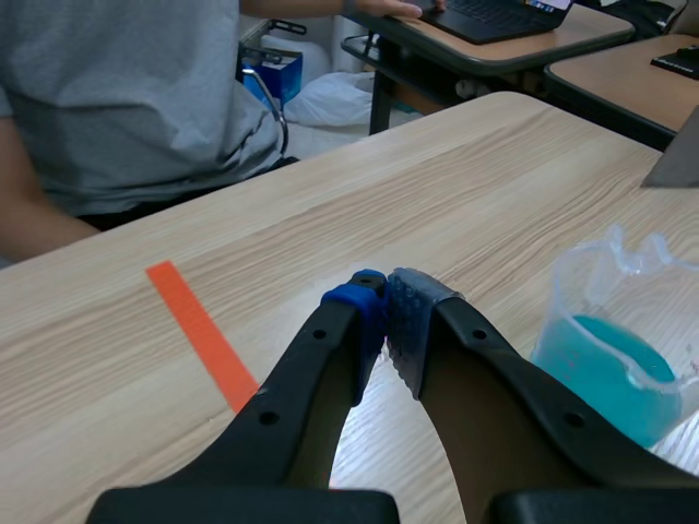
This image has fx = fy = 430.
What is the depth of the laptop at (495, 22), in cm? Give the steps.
True size: about 26.2 cm
Edges: (426, 22), (561, 22)
Size in pixels = 561 - 426 = 135 px
Depth = focal length * true size / size in pixels = 430 * 26.2 / 135 = 83.5 cm
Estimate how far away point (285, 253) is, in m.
0.346
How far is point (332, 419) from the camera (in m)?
0.082
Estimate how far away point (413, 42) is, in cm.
78.1
